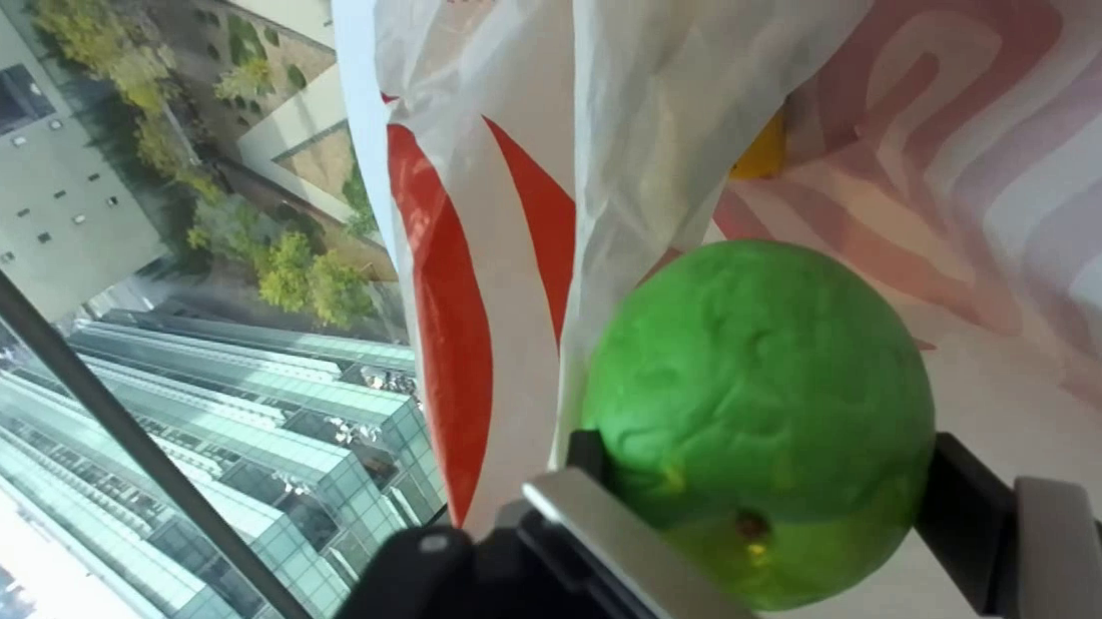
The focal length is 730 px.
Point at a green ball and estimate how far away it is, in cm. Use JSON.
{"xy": [758, 401], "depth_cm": 12.8}
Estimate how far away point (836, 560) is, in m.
0.135
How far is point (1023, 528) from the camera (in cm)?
12.0
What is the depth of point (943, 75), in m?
0.276
